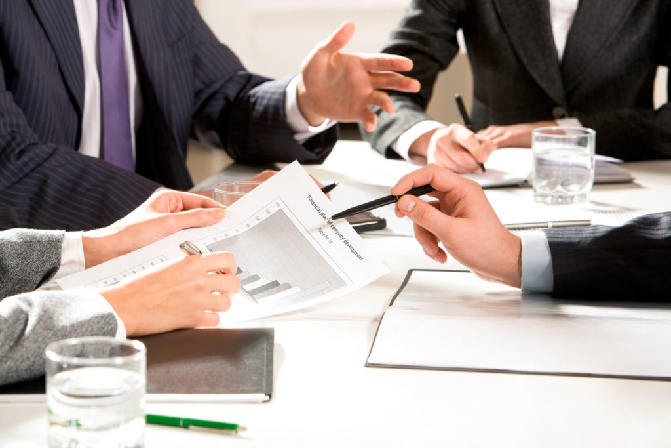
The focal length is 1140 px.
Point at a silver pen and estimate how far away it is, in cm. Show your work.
Pixel: (548, 224)
Opposite edges: (504, 226), (591, 222)
Span in the image = √((591 - 504)² + (226 - 222)²) = 87 px
Physical span ≈ 9.6 cm
Distance = focal length × physical span / span in the image = 1140 × 9.6 / 87 = 125.8 cm
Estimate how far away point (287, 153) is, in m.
1.586
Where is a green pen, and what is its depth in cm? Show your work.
Pixel: (192, 423)
Opposite edges: (145, 418), (246, 428)
Span in the image = √((246 - 145)² + (428 - 418)²) = 101 px
Physical span ≈ 7.3 cm
Distance = focal length × physical span / span in the image = 1140 × 7.3 / 101 = 82.4 cm
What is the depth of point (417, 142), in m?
1.618
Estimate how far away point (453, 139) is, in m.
1.549
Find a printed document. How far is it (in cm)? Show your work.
Pixel: (267, 250)
Opposite edges: (60, 280), (361, 243)
Span in the image = √((361 - 60)² + (280 - 243)²) = 303 px
Physical span ≈ 27.9 cm
Distance = focal length × physical span / span in the image = 1140 × 27.9 / 303 = 105.0 cm
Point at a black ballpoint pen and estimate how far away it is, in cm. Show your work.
Pixel: (383, 201)
Opposite edges: (331, 218), (434, 188)
Span in the image = √((434 - 331)² + (218 - 188)²) = 107 px
Physical span ≈ 10.1 cm
Distance = focal length × physical span / span in the image = 1140 × 10.1 / 107 = 107.6 cm
